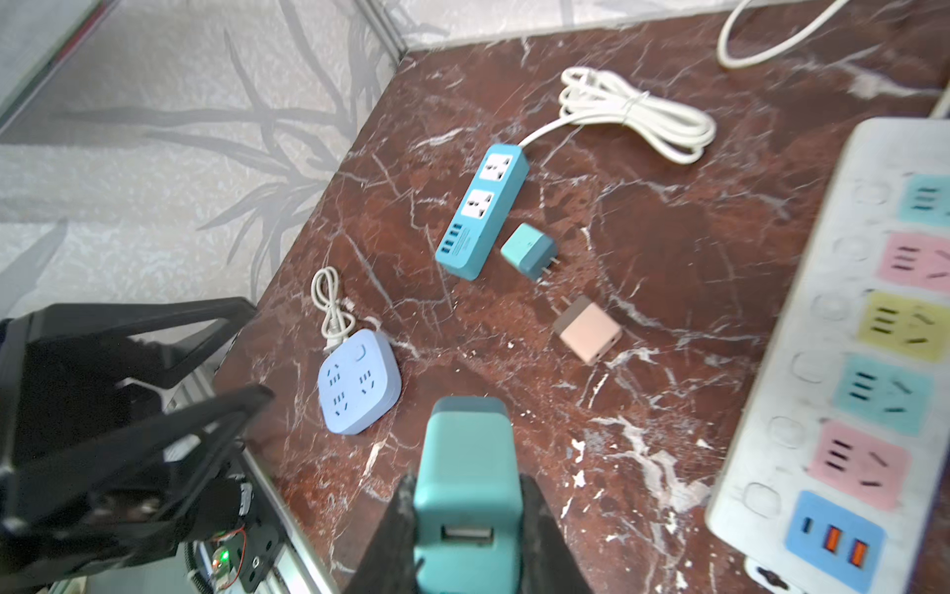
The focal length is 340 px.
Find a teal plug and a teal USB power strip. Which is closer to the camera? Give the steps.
Teal plug: pixel (466, 502), depth ≈ 7.7 cm
Teal USB power strip: pixel (483, 211), depth ≈ 39.4 cm
Depths: 7.7 < 39.4
Closer: teal plug
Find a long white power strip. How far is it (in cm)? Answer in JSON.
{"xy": [829, 479], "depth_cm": 19.4}
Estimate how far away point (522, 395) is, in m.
0.33
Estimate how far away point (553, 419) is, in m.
0.30
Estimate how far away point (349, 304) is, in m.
0.49
